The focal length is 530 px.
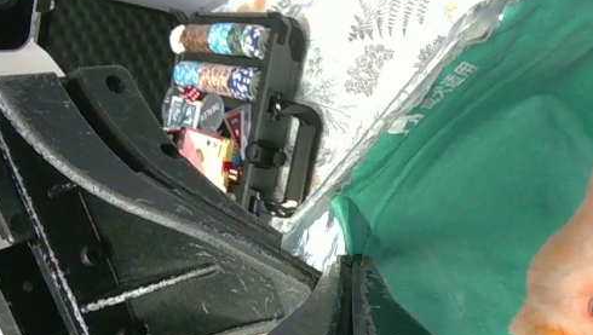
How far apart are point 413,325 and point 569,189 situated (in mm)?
86

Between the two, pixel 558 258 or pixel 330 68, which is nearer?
pixel 558 258

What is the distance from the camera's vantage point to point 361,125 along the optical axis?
0.588 meters

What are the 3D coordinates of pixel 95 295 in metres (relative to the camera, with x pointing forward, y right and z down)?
(0.176, -0.065, 0.042)

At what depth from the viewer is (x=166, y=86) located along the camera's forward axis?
79.7cm

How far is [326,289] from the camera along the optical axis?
0.366 feet

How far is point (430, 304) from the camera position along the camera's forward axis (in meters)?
0.148

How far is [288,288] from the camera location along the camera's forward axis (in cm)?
15.2

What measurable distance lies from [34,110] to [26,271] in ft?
0.175

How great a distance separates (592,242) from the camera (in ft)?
0.485

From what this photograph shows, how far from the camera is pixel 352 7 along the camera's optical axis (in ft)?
2.022

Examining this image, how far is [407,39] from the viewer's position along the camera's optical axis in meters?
0.553

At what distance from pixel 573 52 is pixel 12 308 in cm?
18.4

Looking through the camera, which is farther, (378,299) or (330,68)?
(330,68)

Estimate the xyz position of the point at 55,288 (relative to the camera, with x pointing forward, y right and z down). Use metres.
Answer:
(0.175, -0.077, 0.039)

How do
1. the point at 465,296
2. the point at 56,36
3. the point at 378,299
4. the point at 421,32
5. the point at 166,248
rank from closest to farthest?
the point at 378,299 < the point at 465,296 < the point at 166,248 < the point at 421,32 < the point at 56,36

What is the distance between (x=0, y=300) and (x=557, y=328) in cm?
17.8

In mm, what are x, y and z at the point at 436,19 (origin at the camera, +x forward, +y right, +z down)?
(527, 143, -149)

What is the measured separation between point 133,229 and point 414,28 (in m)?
0.443

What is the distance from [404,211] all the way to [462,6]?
1.394 feet

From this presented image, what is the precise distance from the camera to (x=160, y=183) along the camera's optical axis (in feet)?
0.584

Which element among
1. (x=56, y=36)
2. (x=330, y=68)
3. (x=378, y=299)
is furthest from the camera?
(x=56, y=36)

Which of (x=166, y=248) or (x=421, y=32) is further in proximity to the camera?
(x=421, y=32)
